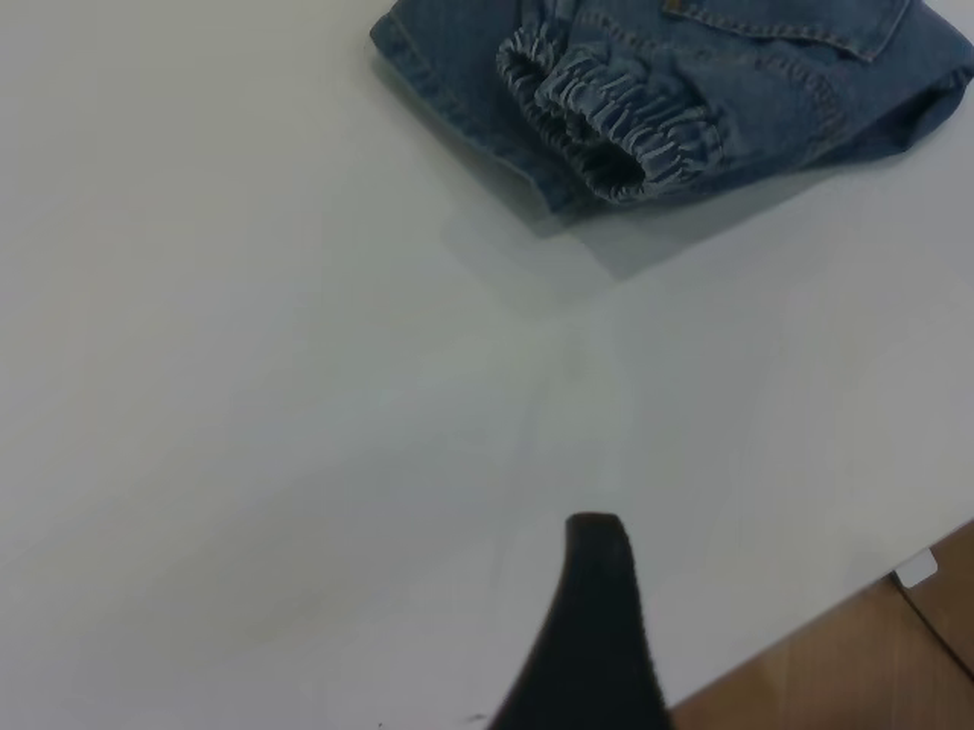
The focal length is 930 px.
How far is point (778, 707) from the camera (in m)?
0.43
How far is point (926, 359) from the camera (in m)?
0.50
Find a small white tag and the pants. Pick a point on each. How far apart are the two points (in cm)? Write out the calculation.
Small white tag: pixel (915, 569), depth ≈ 45.3 cm
Pants: pixel (685, 76), depth ≈ 46.1 cm
Gap across the image ≈ 26.4 cm
Depth gap = 46.1 - 45.3 = 0.8 cm
Distance = √(gap across the image² + depth gap²) = √(26.4² + 0.8²) = 26.4 cm
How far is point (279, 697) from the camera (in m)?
0.40
